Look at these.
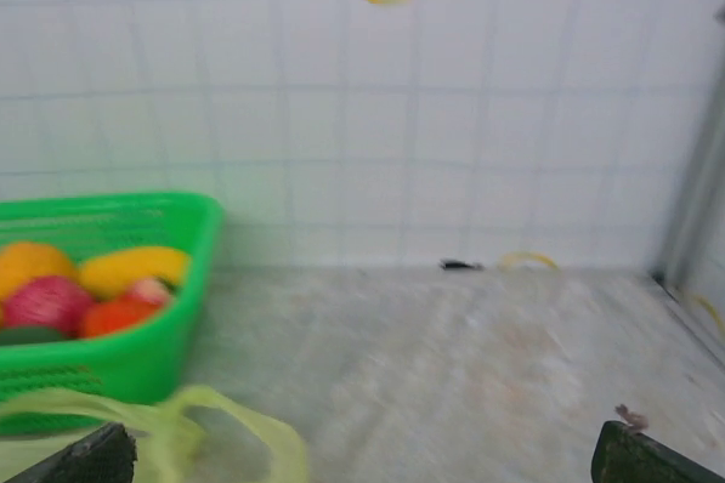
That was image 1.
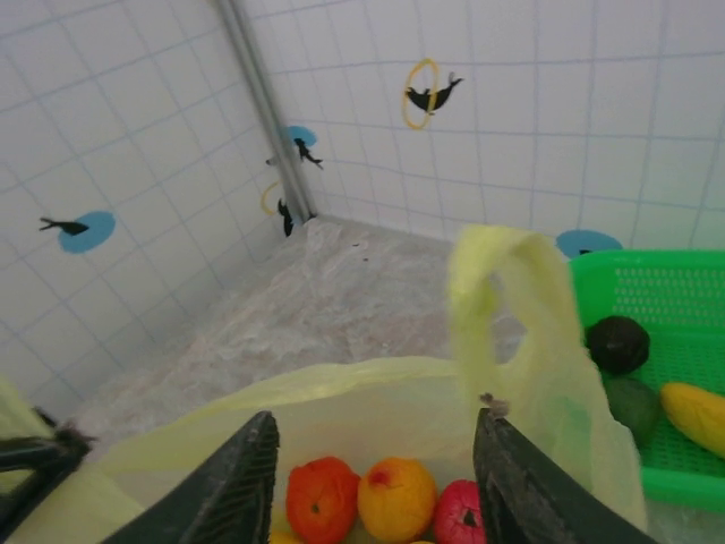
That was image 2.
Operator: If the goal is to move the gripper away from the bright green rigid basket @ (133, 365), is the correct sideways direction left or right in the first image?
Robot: Right.
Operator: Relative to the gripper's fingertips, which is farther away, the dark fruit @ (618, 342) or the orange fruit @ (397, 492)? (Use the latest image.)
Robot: The dark fruit.
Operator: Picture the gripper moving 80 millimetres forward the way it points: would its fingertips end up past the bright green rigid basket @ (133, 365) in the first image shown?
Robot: No.
